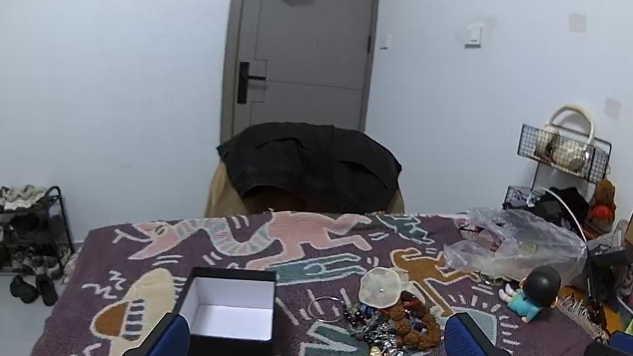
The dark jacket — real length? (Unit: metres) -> 0.486
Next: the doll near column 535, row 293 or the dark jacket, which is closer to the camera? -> doll
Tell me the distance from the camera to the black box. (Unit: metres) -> 0.379
